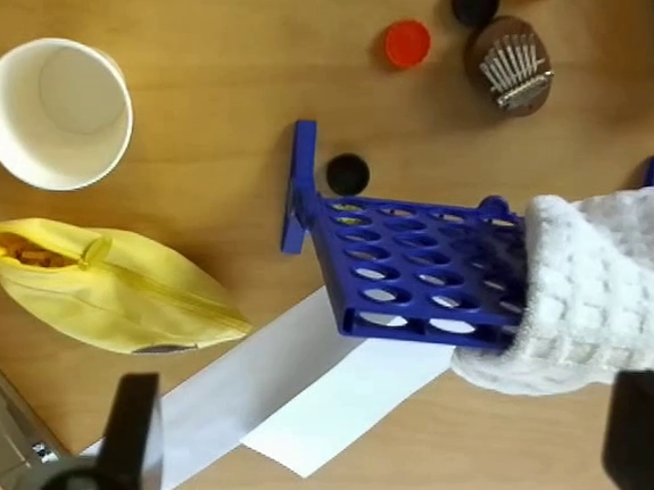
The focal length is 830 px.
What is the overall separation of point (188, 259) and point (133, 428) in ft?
1.683

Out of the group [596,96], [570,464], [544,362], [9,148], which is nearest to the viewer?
[544,362]

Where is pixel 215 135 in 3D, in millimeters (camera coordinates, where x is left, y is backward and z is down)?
(82, -607, -79)

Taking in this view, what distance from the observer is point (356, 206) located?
584 millimetres

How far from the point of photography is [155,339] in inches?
24.07

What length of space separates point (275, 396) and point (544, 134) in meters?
0.286

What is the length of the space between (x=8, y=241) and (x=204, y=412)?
217 millimetres

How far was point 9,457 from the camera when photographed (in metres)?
0.620

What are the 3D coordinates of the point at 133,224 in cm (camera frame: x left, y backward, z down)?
(14.7, -62.1, -1.6)

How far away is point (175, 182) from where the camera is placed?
0.614 meters

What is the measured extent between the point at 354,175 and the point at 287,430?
0.221m

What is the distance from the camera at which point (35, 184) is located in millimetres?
492

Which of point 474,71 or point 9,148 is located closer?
point 9,148

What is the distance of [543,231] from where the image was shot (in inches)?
18.13

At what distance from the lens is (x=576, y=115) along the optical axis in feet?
2.071

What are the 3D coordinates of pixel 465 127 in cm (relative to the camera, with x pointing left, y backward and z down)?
(-9.8, -62.5, -8.4)

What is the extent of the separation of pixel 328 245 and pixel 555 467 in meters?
0.366

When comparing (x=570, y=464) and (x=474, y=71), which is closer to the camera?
(x=474, y=71)

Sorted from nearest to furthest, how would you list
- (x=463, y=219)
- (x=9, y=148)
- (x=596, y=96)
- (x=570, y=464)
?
(x=9, y=148) → (x=463, y=219) → (x=596, y=96) → (x=570, y=464)

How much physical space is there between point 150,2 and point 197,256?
0.186m

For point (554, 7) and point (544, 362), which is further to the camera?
point (554, 7)

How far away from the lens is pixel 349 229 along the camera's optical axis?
0.525 metres

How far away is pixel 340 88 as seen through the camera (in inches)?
23.85
